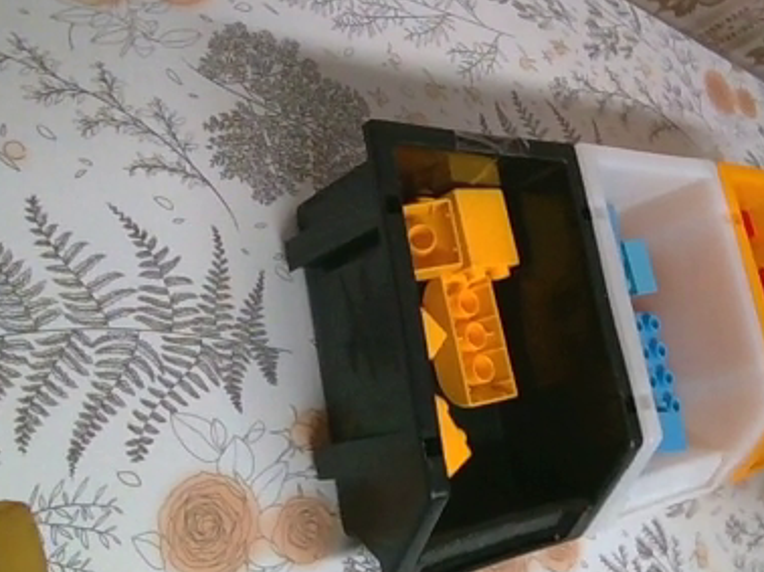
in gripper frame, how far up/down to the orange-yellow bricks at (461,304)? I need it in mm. It's 123 millimetres down in the gripper's frame.
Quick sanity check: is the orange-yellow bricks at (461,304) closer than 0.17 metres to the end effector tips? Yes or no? No
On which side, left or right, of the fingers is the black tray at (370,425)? The black tray at (370,425)? left.
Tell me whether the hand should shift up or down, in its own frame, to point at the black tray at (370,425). Go down.
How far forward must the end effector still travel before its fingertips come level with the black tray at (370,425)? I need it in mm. Approximately 175 millimetres.
